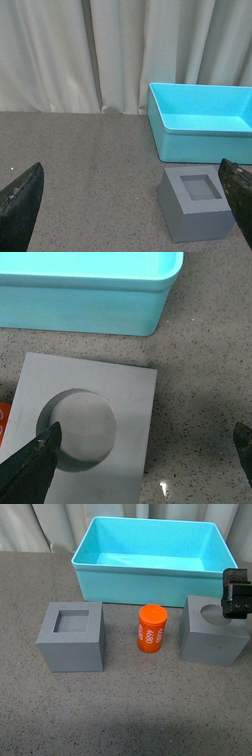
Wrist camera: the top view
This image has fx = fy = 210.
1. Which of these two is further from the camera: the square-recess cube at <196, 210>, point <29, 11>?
point <29, 11>
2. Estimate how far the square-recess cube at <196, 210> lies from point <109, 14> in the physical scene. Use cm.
about 45.5cm
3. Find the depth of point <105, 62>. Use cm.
about 55.2cm
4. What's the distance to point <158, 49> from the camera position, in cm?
about 55.9cm
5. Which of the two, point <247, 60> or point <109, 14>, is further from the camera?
point <247, 60>
